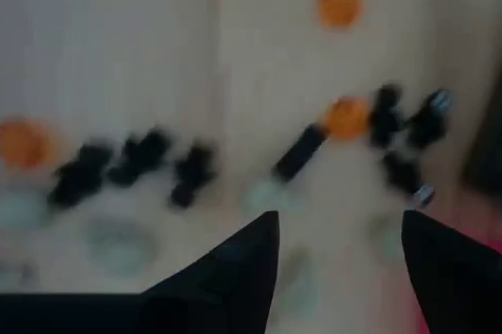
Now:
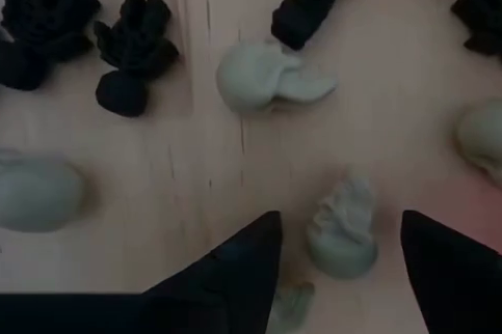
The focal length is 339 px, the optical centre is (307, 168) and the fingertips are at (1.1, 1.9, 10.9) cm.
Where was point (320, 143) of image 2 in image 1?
[292, 234]
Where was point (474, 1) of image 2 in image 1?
[391, 160]
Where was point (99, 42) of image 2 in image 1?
[174, 170]
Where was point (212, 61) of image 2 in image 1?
[235, 181]
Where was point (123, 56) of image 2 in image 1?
[186, 176]
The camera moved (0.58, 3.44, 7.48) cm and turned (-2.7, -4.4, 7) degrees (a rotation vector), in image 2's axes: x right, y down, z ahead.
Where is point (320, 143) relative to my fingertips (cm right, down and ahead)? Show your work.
Same point in image 1: (292, 234)
Lens distortion: small
Without the rotation = (292, 234) rotated by (2.7, 4.4, -7) degrees = (325, 217)
Shift in y = 217 - 143 = 74 px
Pixels from centre = 217 - 168 = 49 px
Depth = (focal length · move down - pixels from centre · move ahead) / shift = (339 · 3.44 - 49 · 7.48) / 74 = (1166.16 - 366.52) / 74 = 799.64 / 74 = 10.8 cm
Right of the camera = (x - centre x) · depth / focal length = (320 - 307) · 10.8 / 339 = 0.4 cm
Down from the camera = (y - centre y) · depth / focal length = (143 - 168) · 10.8 / 339 = -0.8 cm
Offset = (right, down, depth) - fingertips = (0.4, -0.8, 10.8) - (1.1, 1.9, 10.9) = (-0.7, -2.7, -0.1) cm
Between the fingers? no
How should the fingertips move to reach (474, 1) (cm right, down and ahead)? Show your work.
Same point in image 1: (391, 160)
Lens distortion: small
Without the rotation = (391, 160) rotated by (2.7, 4.4, -7) degrees = (417, 132)
Shift in y = 132 - 1 = 131 px
Pixels from centre = 132 - 168 = -36 px
Depth = (focal length · move down - pixels from centre · move ahead) / shift = (339 · 3.44 - (-36) · 7.48) / 131 = (1166.16 - (-269.28)) / 131 = 1435.44 / 131 = 11.0 cm
Right of the camera = (x - centre x) · depth / focal length = (474 - 307) · 11.0 / 339 = 5.4 cm
Down from the camera = (y - centre y) · depth / focal length = (1 - 168) · 11.0 / 339 = -5.4 cm
Offset = (right, down, depth) - fingertips = (5.4, -5.4, 11.0) - (1.1, 1.9, 10.9) = (4.3, -7.3, 0.1) cm
Between the fingers? no
